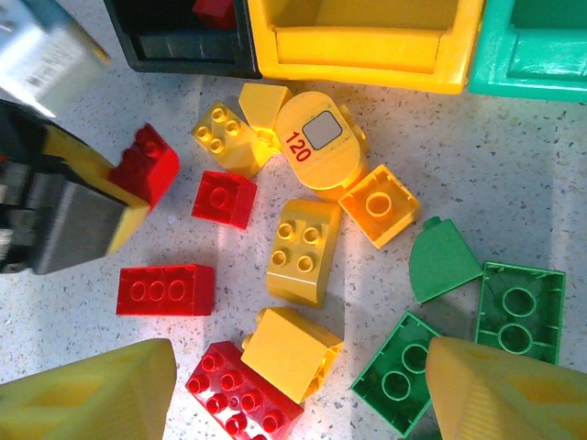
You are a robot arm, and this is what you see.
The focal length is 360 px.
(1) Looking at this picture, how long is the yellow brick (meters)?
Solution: 0.061 meters
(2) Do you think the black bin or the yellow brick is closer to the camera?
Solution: the yellow brick
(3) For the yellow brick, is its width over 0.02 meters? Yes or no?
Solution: yes
